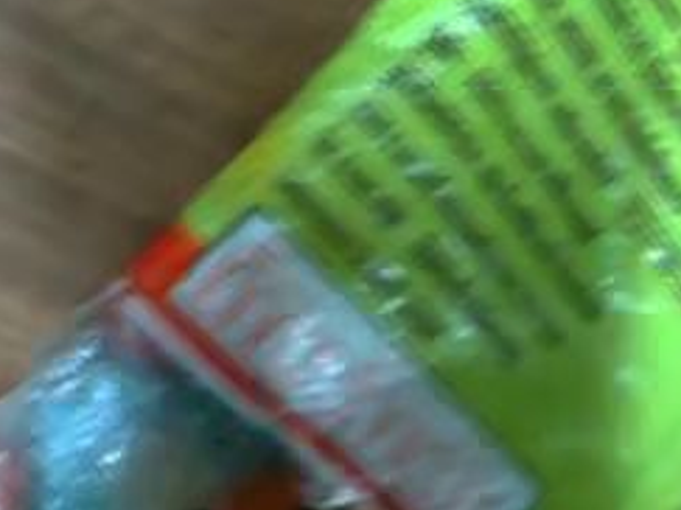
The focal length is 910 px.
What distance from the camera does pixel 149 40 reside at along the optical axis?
0.095m

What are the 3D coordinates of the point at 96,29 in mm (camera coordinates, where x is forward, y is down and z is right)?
(92, -24, -25)

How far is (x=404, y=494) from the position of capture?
10.2cm

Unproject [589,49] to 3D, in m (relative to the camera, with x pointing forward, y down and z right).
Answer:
(0.095, -0.021, 0.025)

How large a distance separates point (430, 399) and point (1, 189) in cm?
5.2

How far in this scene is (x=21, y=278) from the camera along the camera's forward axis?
3.91 inches

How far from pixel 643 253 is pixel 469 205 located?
2.2 centimetres

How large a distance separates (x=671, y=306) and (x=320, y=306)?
42 millimetres

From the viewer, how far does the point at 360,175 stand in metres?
0.091

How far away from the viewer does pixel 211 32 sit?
3.79 inches

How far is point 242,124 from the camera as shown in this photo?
0.101m

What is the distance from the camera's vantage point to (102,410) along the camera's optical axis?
9.4cm

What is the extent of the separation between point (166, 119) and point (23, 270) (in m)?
0.023

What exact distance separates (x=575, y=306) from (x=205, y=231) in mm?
42

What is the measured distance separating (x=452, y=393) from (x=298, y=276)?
2.3cm

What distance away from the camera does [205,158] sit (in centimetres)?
10.1

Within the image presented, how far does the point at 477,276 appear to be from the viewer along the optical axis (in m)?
0.098

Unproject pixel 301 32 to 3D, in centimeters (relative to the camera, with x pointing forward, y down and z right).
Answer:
(9.9, -2.4, -0.5)
